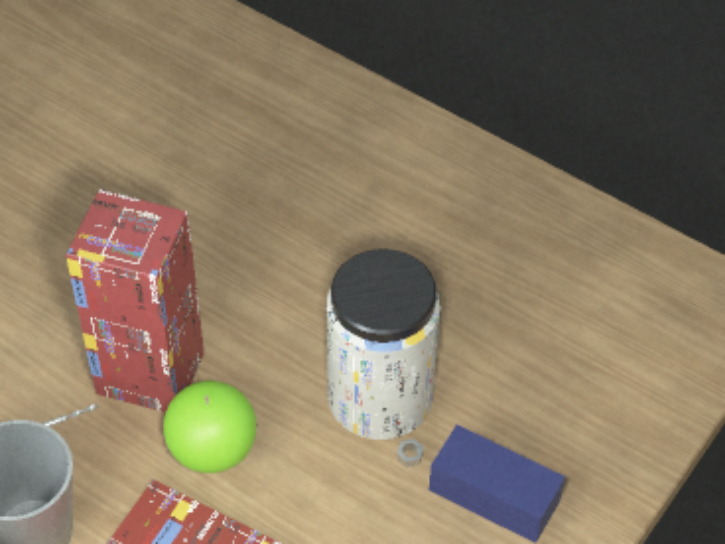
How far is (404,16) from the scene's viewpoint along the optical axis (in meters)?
2.765

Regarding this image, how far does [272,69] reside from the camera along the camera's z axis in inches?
63.74

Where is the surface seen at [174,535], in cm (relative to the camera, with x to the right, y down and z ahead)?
(-14.4, 20.1, 131.6)

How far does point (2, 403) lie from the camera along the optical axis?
139.8cm

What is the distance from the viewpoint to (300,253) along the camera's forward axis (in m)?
1.492

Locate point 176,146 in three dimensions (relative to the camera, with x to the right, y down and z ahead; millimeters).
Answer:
(-167, -112, 1562)

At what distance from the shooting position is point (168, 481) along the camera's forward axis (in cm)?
135.6

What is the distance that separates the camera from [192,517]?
1.326 m

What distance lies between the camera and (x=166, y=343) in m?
1.308

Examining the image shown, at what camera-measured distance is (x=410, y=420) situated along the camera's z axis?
1.364 metres

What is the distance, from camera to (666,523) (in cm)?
222.5
